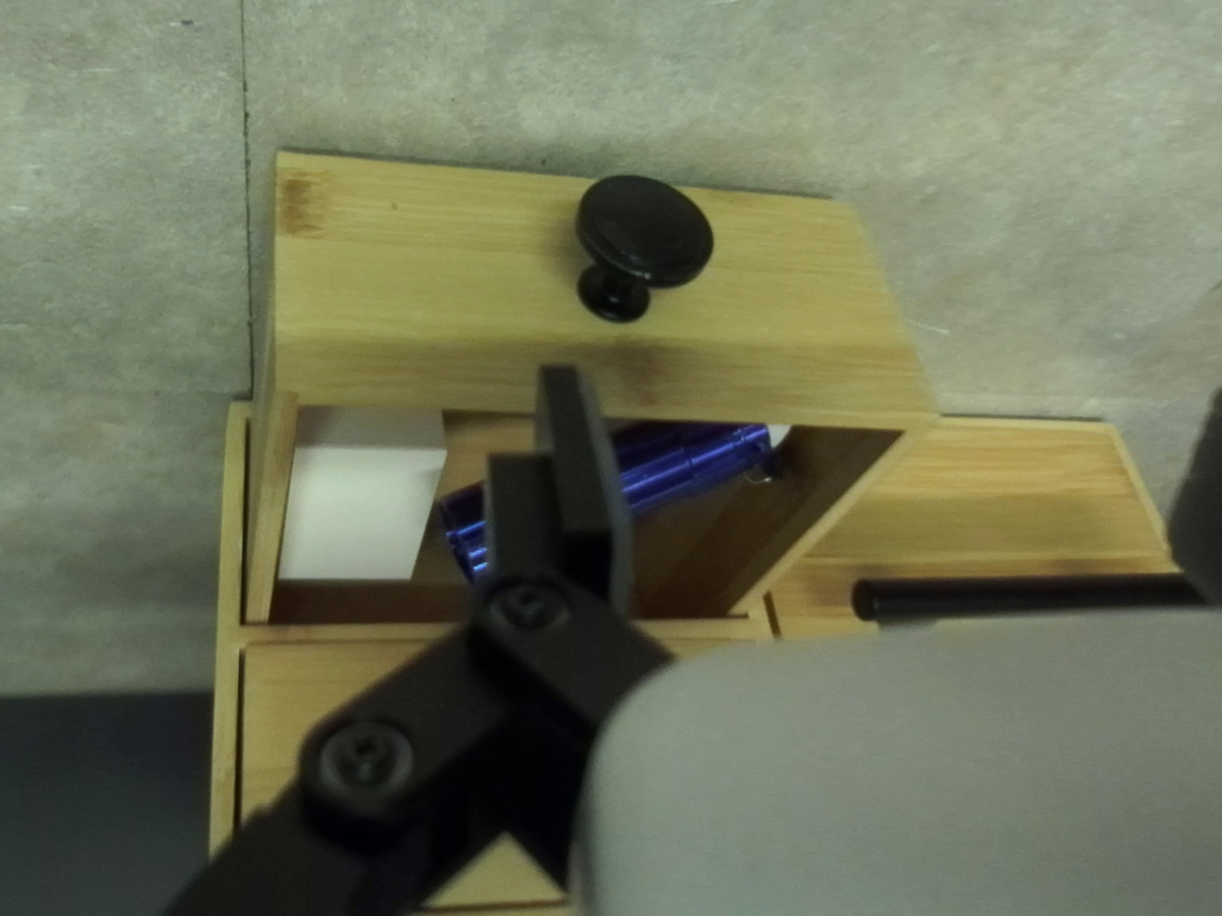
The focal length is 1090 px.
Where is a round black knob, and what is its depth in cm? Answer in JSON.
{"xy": [643, 224], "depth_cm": 23.4}
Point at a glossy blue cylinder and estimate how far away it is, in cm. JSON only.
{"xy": [683, 456], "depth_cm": 27.9}
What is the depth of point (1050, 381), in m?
0.388
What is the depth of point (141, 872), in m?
0.567
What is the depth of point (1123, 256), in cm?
33.0
